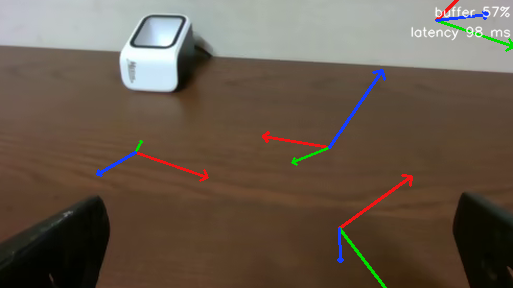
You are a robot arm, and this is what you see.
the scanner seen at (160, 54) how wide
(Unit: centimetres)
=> Somewhere near 11 cm.
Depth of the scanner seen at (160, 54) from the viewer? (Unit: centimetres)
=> The scanner seen at (160, 54) sits about 47 cm away.
